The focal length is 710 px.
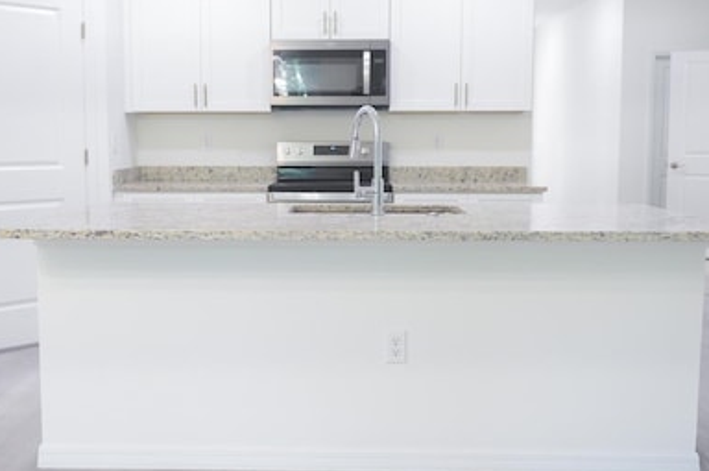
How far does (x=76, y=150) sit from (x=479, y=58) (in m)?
2.45

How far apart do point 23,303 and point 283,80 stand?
195 centimetres

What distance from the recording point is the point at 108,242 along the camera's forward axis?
2.31 metres

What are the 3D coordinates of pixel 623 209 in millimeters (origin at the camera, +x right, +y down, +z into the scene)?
(985, -97, 2653)

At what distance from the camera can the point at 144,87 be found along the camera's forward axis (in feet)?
14.1

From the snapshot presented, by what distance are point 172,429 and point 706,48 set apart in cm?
619

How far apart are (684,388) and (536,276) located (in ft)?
2.04

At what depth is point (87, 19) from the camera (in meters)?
3.85

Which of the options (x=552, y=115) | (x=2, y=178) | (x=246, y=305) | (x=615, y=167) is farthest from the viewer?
(x=552, y=115)

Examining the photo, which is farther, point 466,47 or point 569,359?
point 466,47

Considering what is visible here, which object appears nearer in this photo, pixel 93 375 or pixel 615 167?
pixel 93 375

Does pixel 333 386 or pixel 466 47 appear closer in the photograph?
pixel 333 386

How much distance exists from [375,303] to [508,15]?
2621 mm

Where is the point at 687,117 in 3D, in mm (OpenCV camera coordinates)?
(2982, -1066, 6473)

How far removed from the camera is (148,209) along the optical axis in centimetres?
248

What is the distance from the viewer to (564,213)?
2492mm

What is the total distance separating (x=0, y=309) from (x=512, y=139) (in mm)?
3271

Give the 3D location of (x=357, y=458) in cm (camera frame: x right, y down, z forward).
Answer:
(1, 75, 242)

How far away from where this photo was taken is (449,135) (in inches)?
185

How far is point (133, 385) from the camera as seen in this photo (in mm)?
2377

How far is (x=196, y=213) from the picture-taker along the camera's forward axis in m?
2.36

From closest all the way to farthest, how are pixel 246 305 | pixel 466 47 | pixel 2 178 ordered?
pixel 246 305, pixel 2 178, pixel 466 47

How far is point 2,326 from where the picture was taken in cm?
372
